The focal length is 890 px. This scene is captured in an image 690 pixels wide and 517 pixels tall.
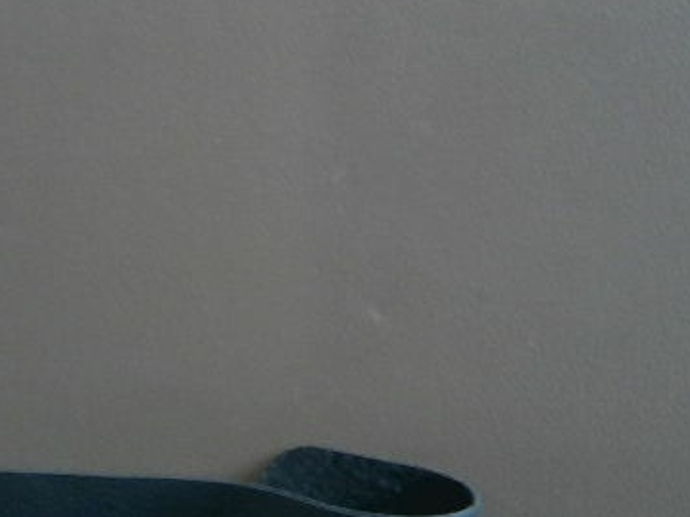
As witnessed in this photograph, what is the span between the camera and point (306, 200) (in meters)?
0.186

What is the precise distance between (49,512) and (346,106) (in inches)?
4.28

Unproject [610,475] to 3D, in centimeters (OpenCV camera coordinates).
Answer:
(5.2, 4.2, 17.7)

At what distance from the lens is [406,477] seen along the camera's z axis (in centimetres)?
18.4

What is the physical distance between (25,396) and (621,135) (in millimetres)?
139

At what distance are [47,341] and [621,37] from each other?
0.138 meters

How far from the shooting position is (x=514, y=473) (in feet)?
0.592

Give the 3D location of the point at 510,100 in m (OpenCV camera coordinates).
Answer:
(0.033, -0.032, 0.179)

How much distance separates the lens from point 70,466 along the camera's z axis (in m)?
0.197

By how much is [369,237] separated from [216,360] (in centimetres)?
4.2

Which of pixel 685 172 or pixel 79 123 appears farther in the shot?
pixel 79 123

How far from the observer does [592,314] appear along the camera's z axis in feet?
0.581

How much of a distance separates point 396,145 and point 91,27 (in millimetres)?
73

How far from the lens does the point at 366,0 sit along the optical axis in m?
0.183

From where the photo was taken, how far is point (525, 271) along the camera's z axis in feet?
0.588

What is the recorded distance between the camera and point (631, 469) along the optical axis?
177 millimetres

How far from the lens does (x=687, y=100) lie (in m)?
0.173

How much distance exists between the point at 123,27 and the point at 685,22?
117mm

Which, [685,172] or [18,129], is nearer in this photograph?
[685,172]

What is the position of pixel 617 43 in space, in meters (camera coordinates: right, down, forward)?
(0.054, -0.043, 0.175)
